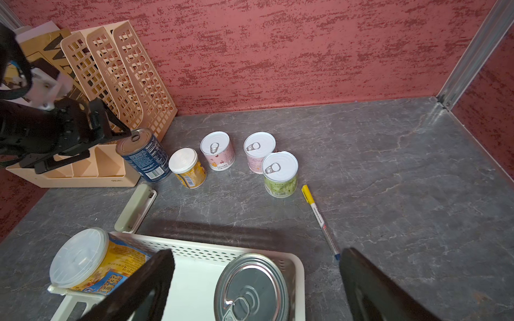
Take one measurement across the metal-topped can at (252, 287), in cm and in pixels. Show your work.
True size ≈ 8.4 cm
Edge pixels: (215, 287), (286, 287)
Size in pixels = 286 - 215 = 71 px
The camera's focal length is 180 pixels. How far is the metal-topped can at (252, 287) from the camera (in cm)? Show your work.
Distance from the camera = focal length * true size / size in pixels = 180 * 8.4 / 71 = 21.3 cm
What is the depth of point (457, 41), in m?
0.44
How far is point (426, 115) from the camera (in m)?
0.47
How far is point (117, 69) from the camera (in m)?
0.53
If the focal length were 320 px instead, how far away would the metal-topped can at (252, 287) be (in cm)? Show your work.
Distance from the camera = focal length * true size / size in pixels = 320 * 8.4 / 71 = 37.9 cm
